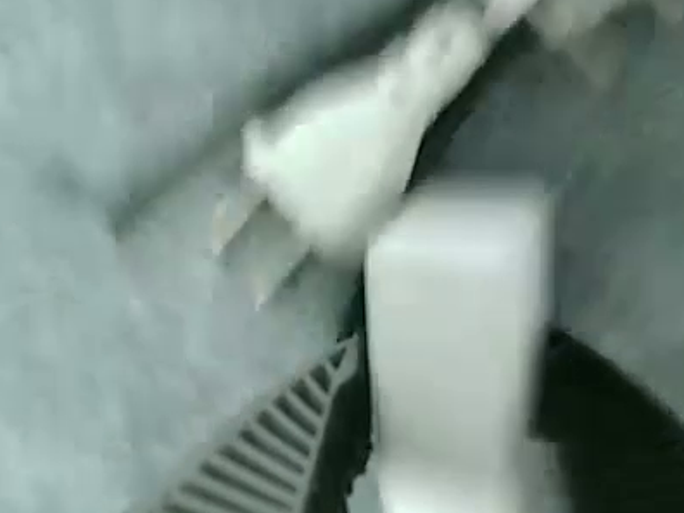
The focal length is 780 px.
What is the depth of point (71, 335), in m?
0.130
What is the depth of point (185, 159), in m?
0.125
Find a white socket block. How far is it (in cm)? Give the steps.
Location: (458, 268)
Edges: (372, 373), (532, 373)
Size in pixels = 532 - 372 = 160 px
Real size: about 2.3 cm
Distance = focal length * real size / size in pixels = 780 * 2.3 / 160 = 11.2 cm
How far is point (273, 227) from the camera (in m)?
0.128
